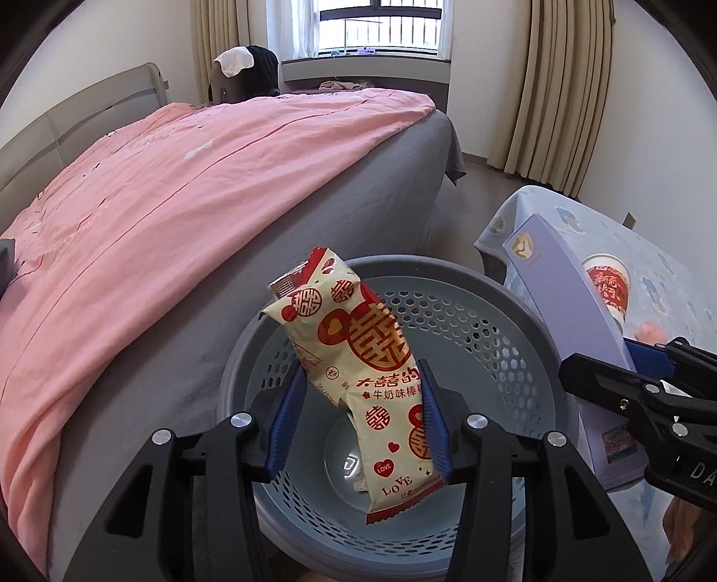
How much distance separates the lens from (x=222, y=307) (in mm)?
212

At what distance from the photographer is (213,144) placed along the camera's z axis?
313 millimetres

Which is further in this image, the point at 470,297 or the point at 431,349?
the point at 431,349

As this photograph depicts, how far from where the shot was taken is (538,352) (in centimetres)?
19.8

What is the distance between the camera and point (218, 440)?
0.064 meters

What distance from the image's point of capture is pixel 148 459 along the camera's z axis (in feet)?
0.166

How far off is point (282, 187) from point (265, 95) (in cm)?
170.4

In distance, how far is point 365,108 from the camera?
1.736 feet

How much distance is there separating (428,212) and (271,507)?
0.752 metres

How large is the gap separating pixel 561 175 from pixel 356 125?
5.705 ft

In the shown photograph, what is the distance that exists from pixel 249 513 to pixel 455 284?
0.804 feet

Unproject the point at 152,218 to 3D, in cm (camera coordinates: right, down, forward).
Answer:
(-20.8, -8.7, 20.9)

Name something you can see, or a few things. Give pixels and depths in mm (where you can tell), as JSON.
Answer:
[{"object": "grey perforated basket", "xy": [493, 286], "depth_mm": 229}, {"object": "pink cover", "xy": [179, 201], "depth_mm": 230}, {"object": "box", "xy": [559, 286]}]

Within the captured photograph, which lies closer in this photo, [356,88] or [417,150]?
[417,150]

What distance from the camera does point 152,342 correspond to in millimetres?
173

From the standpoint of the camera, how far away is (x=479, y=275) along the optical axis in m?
0.237

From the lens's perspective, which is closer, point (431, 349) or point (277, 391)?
point (277, 391)

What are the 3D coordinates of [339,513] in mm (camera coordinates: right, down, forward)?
(-18, 177, 186)
